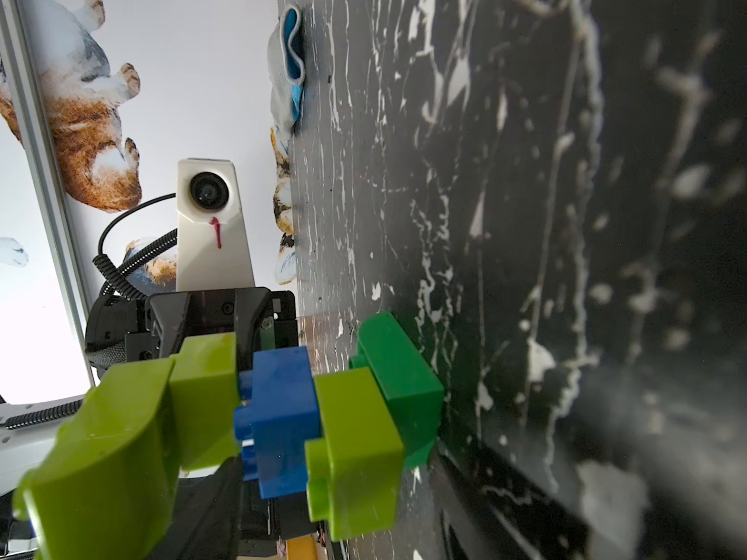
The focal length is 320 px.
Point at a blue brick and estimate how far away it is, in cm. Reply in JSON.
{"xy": [280, 417], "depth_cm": 8.3}
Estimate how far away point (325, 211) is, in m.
0.257
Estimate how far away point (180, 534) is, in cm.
6.5
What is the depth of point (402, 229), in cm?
11.3
